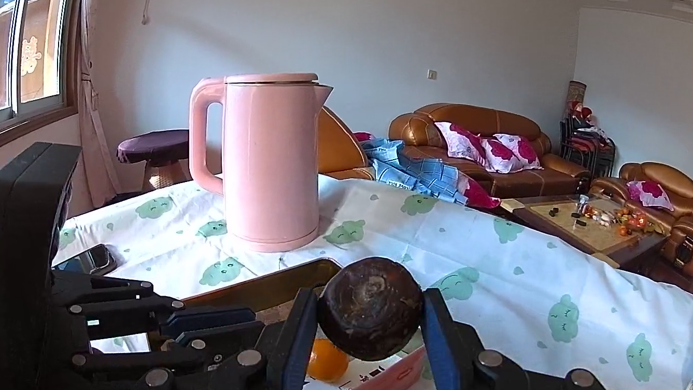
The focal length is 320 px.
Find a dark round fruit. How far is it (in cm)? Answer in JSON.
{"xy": [369, 310], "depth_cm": 10.7}
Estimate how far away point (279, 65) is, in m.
2.203
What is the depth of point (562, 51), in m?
3.280
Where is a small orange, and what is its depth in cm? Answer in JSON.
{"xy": [326, 364], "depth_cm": 22.3}
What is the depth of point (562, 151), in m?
3.449
